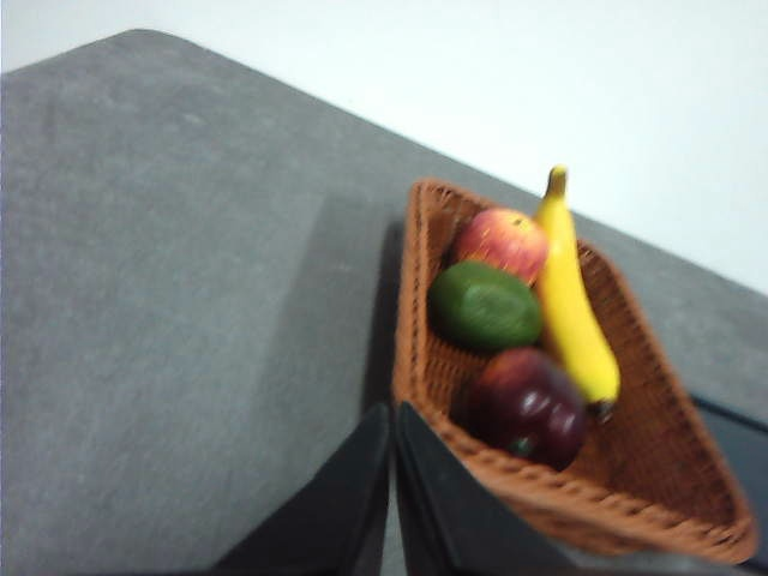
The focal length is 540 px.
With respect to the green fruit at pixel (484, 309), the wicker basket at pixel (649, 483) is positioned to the right in the frame.
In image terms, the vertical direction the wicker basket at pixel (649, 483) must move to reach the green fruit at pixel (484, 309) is up.
